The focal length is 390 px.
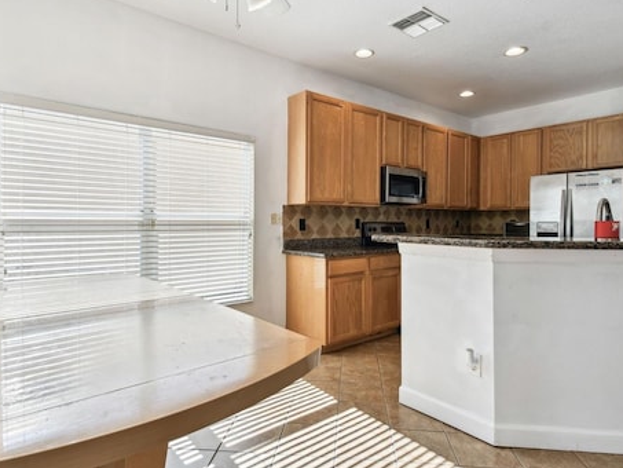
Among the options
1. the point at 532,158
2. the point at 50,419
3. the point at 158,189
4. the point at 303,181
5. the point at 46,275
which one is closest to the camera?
the point at 50,419

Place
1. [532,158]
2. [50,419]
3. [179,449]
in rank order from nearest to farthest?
[50,419] → [179,449] → [532,158]

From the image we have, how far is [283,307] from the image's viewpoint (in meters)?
3.76

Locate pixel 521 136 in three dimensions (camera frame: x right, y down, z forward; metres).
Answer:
(2.64, -1.23, 4.91)

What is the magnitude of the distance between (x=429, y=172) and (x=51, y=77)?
383 centimetres

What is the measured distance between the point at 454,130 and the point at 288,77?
2.63 meters

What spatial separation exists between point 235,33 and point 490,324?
9.28 ft

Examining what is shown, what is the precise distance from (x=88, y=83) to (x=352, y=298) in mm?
2659

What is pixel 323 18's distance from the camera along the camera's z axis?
2883 mm

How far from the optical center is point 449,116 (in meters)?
5.45

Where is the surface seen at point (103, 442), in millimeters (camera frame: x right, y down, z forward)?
(-320, 319, 619)

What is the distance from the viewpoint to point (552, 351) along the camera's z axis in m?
2.07

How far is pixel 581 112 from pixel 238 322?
511 centimetres

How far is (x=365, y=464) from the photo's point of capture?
6.28ft

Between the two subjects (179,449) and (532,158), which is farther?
(532,158)

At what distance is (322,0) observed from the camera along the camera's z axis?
104 inches

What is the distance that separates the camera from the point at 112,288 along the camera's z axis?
6.37ft

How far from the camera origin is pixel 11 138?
7.67 ft

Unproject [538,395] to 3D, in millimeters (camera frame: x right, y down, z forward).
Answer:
(1180, 837, 2086)

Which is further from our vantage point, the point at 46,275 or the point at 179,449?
the point at 46,275

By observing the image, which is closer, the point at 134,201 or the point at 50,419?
the point at 50,419

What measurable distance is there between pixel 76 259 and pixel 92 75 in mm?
1237

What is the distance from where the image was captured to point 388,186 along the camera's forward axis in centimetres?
413
